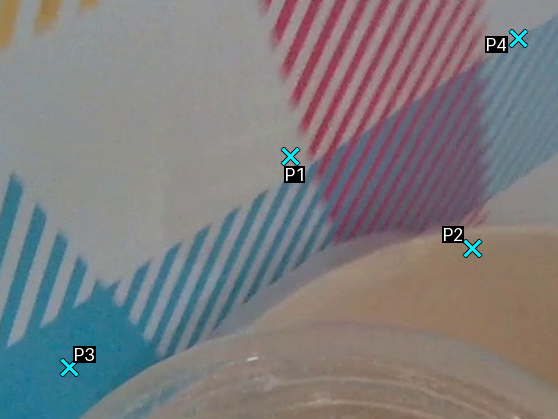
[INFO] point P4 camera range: 25.6 cm
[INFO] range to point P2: 24.1 cm
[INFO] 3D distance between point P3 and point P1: 11.2 cm
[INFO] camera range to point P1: 22.9 cm
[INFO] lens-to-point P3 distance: 23.1 cm
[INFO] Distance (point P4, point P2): 9.2 cm
